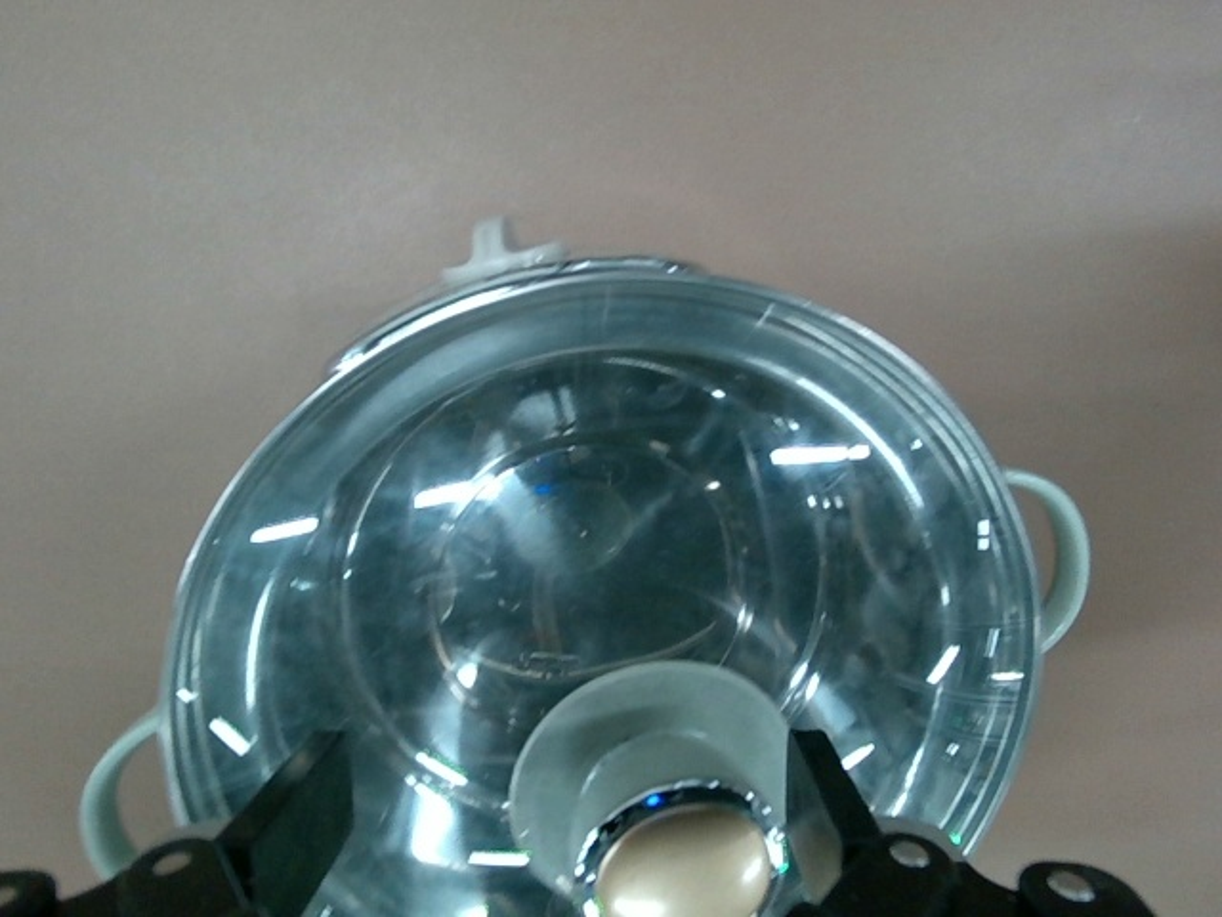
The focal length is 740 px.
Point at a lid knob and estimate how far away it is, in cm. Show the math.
Position in the image: (669, 851)
Endpoints: (602, 859), (770, 859)
Apparent size = 770 - 602 = 168 px
Real size: about 3.4 cm
Depth = focal length * real size / apparent size = 740 * 3.4 / 168 = 15.0 cm
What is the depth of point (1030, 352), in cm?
34.9
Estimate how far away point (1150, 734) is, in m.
0.390
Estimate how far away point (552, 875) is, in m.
0.165
